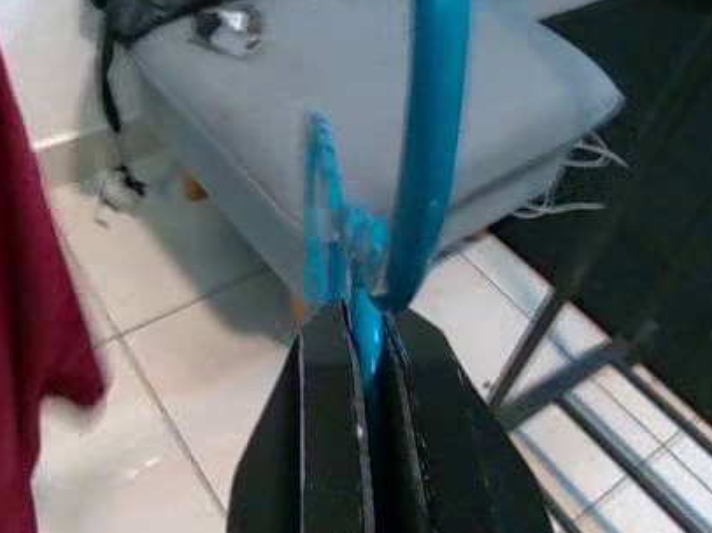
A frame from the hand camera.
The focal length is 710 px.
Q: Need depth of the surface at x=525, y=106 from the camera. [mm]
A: around 936 mm
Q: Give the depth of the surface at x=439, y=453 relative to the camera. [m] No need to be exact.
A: around 0.07 m
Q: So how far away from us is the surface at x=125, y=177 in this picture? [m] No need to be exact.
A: around 1.13 m
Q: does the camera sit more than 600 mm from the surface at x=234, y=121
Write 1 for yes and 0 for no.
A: 1
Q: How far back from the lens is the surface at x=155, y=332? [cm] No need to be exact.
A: around 108 cm
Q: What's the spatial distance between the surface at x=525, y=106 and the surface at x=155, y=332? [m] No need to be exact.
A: around 0.63 m
